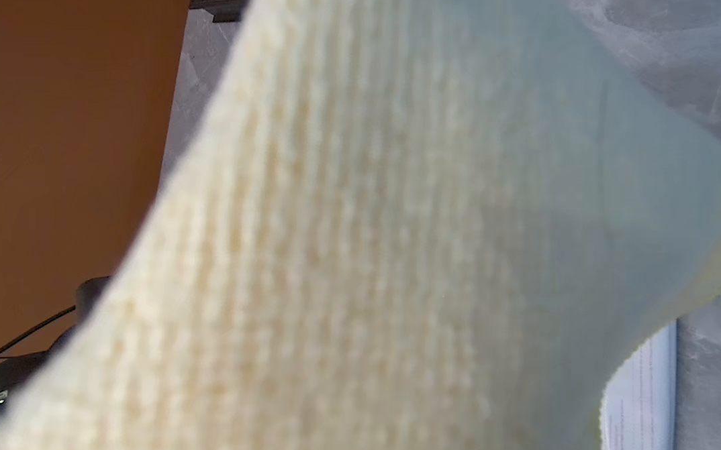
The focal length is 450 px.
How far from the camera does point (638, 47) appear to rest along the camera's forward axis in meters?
0.27

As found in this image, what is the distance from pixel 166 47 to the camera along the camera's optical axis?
77.6 cm

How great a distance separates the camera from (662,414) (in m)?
0.22

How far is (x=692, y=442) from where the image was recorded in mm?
217

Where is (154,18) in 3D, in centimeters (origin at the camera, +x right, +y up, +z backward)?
(-32.3, 30.3, -76.9)

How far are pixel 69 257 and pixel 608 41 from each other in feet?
2.42

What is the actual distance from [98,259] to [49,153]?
0.15 meters

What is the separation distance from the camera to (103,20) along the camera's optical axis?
0.72 m

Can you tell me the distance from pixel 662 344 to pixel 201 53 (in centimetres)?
69.6

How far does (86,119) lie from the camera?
0.71 meters

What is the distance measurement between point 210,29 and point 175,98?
0.12 metres

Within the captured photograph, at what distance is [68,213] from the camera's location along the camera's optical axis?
0.70 m

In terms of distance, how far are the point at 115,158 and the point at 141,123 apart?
66mm

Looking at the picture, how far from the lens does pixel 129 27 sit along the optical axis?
0.75 meters

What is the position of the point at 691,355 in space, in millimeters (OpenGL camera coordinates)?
(176, -64, -222)

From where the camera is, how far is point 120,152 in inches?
28.96

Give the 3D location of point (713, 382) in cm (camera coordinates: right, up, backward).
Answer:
(18.2, -7.6, -21.4)
